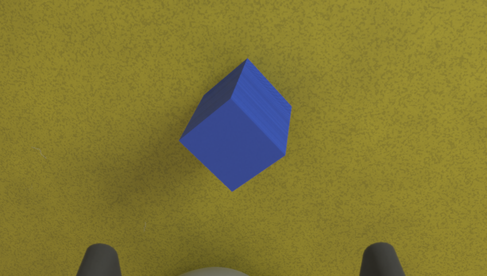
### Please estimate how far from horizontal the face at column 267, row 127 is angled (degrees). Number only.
90

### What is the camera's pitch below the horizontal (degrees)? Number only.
59

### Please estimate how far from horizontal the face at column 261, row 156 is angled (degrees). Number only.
0

